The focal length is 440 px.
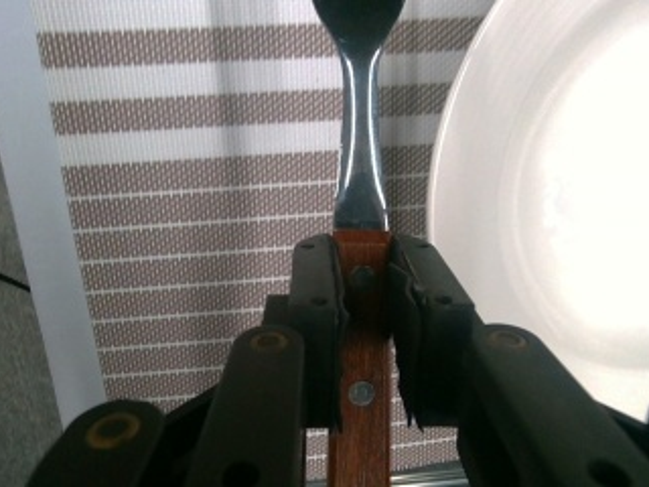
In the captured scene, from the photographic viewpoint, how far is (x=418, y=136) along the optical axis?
174 mm

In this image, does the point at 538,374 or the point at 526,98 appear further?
the point at 526,98

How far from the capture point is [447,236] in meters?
0.150

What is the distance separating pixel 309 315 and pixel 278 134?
107 millimetres

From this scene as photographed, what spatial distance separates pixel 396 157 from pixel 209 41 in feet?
0.266

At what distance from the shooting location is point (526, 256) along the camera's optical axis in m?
0.177

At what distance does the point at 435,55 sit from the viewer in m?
0.167

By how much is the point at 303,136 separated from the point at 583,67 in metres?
0.107

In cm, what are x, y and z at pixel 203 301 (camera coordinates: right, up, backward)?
(-5.0, -2.4, -18.3)

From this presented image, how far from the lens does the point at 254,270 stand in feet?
0.595

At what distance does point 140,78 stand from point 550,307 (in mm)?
182

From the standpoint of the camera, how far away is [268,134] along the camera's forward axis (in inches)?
6.57

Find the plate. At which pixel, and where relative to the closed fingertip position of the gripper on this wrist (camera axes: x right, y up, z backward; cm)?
(603, 183), offset (10.7, 3.1, -6.9)

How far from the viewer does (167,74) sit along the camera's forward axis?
15.7 cm

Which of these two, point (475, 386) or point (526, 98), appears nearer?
point (475, 386)

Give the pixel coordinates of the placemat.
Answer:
(197, 203)

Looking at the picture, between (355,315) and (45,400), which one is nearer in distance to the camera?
(355,315)

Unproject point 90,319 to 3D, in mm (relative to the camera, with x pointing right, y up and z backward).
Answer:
(-96, -31, -180)

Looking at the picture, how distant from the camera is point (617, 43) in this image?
163 millimetres
